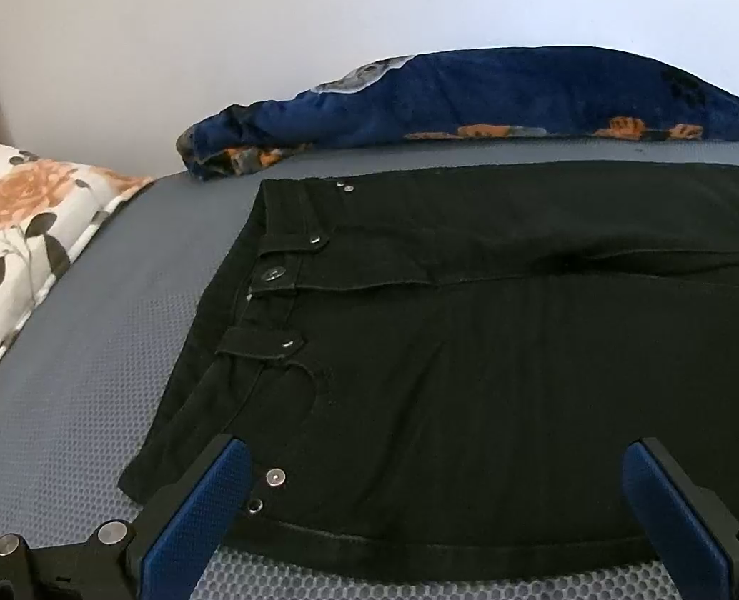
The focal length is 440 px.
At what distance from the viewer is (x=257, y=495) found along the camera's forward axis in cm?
19.2

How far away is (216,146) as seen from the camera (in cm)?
54.6

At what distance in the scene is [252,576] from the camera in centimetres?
16.8

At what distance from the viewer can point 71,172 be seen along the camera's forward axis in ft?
1.685

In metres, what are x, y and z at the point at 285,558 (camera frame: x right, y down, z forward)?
(-0.041, 0.114, 0.170)

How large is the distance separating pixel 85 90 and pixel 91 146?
11.1 centimetres

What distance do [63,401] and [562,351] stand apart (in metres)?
0.370

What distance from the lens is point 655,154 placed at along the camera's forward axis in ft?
1.429

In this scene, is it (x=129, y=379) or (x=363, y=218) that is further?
(x=363, y=218)

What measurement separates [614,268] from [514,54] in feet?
1.093

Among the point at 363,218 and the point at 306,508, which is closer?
the point at 306,508

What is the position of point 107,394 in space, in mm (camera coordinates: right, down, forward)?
(-201, 69, 285)

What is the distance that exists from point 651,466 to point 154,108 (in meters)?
0.783

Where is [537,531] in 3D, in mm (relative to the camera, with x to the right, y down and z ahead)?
(70, 102, 162)

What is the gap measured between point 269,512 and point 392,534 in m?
0.058

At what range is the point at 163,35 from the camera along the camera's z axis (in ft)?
1.808

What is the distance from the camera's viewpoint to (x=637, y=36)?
45.5cm

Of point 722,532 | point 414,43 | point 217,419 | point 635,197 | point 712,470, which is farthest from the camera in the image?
point 414,43

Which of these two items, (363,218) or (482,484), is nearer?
(482,484)

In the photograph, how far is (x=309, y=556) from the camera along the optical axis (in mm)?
169

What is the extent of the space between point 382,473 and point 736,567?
0.550 feet

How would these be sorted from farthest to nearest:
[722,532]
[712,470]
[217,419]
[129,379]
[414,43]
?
[414,43] → [129,379] → [217,419] → [712,470] → [722,532]

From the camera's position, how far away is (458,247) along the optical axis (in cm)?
31.5
